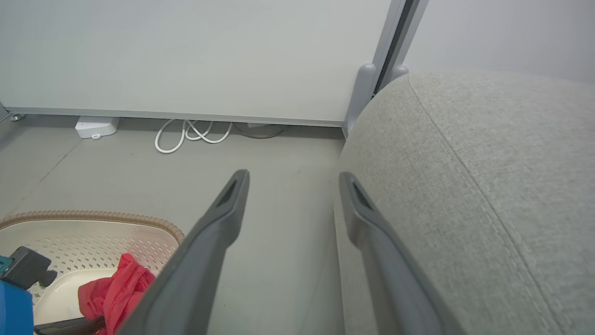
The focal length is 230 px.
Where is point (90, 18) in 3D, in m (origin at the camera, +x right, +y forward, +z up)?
(-0.401, 0.419, 0.287)

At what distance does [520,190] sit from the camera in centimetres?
13.0

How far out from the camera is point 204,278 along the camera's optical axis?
0.064 metres

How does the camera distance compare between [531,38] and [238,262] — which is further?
[531,38]

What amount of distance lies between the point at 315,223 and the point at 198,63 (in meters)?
0.435

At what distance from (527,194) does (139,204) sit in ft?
1.961

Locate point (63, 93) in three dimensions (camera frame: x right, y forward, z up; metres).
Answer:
(-0.568, 0.528, 0.177)

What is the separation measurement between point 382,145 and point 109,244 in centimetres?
40.6

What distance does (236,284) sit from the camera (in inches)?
15.61

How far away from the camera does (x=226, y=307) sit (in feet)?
1.213

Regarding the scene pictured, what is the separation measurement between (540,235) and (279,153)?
0.554 metres

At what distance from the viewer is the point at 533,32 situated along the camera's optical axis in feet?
1.500

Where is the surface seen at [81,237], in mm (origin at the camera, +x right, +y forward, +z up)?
(-311, 315, -104)

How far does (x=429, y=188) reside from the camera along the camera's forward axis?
166 millimetres

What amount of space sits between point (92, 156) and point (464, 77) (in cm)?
77.3

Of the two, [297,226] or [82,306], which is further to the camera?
[297,226]

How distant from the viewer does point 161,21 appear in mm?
432

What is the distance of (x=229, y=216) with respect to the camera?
80 millimetres

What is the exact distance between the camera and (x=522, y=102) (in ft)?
0.615

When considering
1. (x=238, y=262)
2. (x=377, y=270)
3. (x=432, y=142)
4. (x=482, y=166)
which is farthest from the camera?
(x=238, y=262)

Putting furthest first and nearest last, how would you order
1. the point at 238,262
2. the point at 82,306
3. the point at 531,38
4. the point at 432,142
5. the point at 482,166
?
the point at 531,38
the point at 238,262
the point at 82,306
the point at 432,142
the point at 482,166

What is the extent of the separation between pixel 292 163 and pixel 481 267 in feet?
1.670

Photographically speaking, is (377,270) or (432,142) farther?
(432,142)
